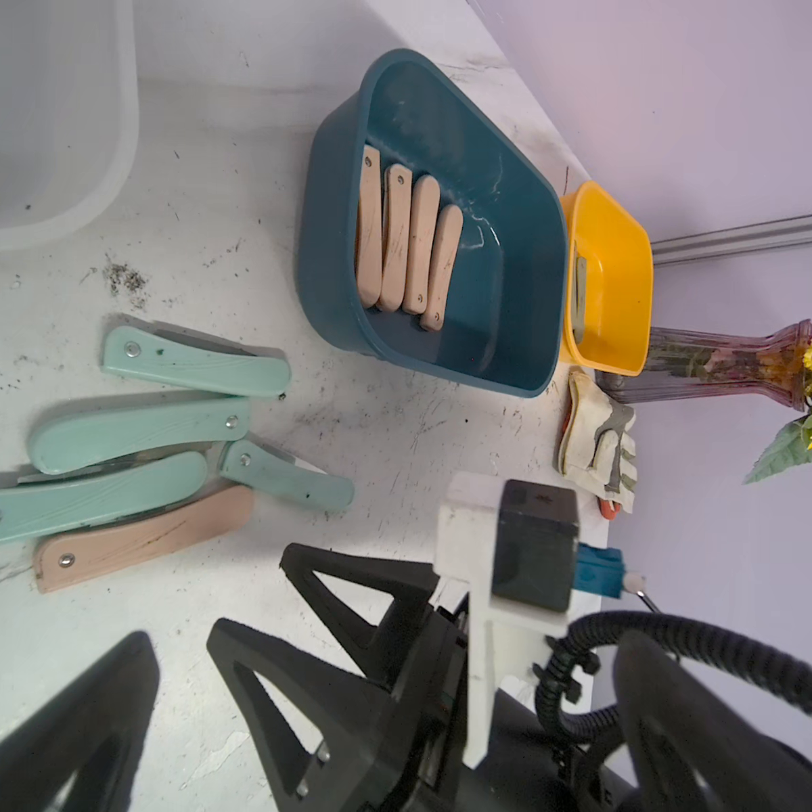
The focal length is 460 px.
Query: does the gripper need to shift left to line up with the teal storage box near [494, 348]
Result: No.
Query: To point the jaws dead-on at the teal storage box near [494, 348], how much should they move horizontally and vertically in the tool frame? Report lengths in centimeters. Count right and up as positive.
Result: 9.6, -6.3
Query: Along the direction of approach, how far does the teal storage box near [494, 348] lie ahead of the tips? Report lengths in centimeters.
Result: 33.7
